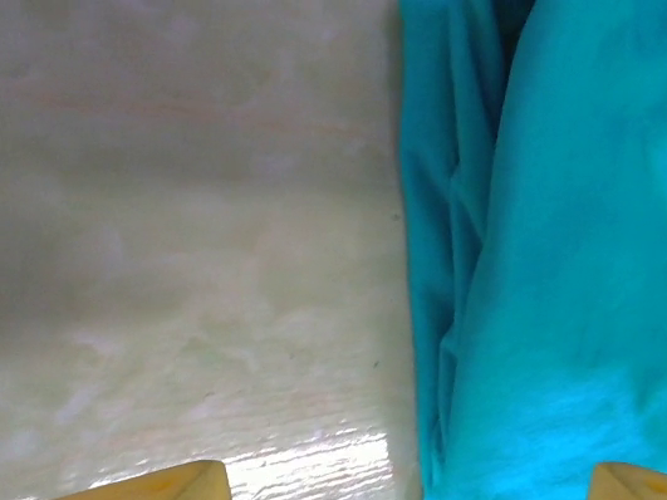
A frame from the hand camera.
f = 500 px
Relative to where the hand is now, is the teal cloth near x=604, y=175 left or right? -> right
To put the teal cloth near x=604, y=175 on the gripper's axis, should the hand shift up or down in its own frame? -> up
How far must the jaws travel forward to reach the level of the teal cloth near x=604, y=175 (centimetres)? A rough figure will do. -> 9 centimetres
